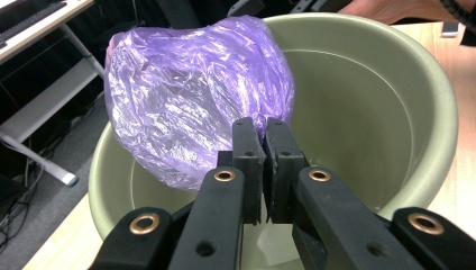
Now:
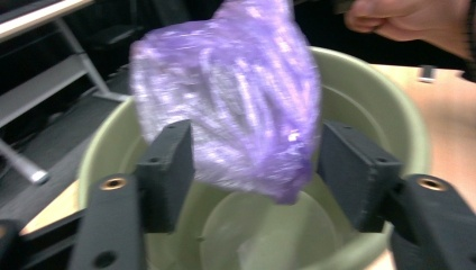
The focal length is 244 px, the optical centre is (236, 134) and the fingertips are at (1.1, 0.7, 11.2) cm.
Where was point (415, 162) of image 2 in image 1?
[442, 124]
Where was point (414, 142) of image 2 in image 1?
[439, 101]
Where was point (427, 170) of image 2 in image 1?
[454, 132]
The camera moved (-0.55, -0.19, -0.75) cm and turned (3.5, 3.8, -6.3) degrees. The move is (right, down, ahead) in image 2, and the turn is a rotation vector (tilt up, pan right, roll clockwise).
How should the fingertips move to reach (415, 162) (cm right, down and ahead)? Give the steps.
Same point in image 1: (442, 124)
Lens distortion: small
Corrected for the turn = (442, 124) rotated by (-3.5, -3.8, 6.3) degrees = (415, 160)
Parallax in y = 160 - 162 = -2 px, too small to triangulate
Depth by eye ≈ 11.5 cm
Right of the camera = (x - centre x) * depth / focal length = (415 - 236) * 11.5 / 244 = 8.4 cm
Down from the camera = (y - centre y) * depth / focal length = (162 - 134) * 11.5 / 244 = 1.3 cm
Offset = (right, down, depth) - fingertips = (8.4, 1.3, 11.5) - (1.1, 0.7, 11.2) = (7.3, 0.6, 0.3) cm
Between the fingers? no
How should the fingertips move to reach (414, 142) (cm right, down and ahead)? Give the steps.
Same point in image 1: (439, 101)
Lens distortion: small
Corrected for the turn = (439, 101) rotated by (-3.5, -3.8, 6.3) degrees = (414, 138)
Parallax in y = 138 - 142 = -4 px, too small to triangulate
Depth by eye ≈ 12.6 cm
Right of the camera = (x - centre x) * depth / focal length = (414 - 236) * 12.6 / 244 = 9.2 cm
Down from the camera = (y - centre y) * depth / focal length = (142 - 134) * 12.6 / 244 = 0.4 cm
Offset = (right, down, depth) - fingertips = (9.2, 0.4, 12.6) - (1.1, 0.7, 11.2) = (8.1, -0.3, 1.4) cm
Between the fingers? no
